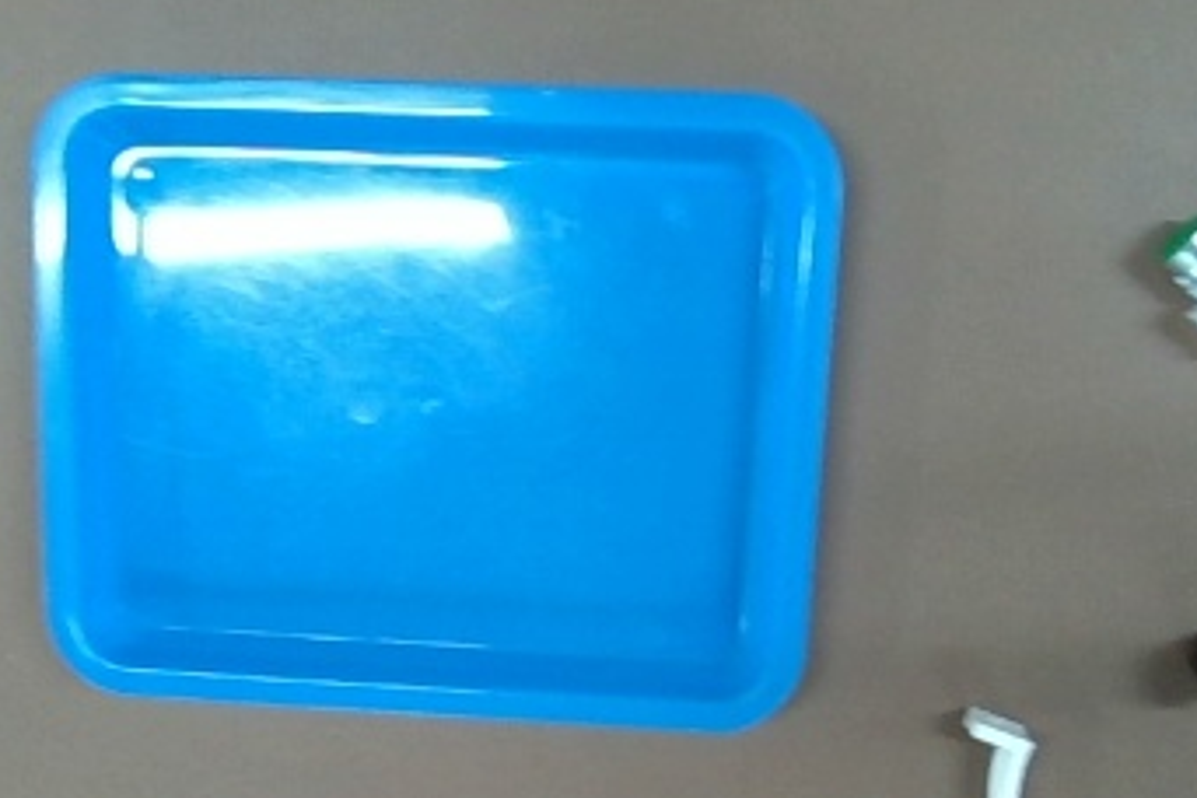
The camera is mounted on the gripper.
I need the width of the blue tray at column 435, row 379.
A. 8.9 cm B. 33.1 cm C. 17.1 cm D. 64.1 cm
B.
Give me the range from the camera to the blue tray at column 435, row 379.
A. 59.4 cm B. 99.9 cm C. 35.3 cm
A.
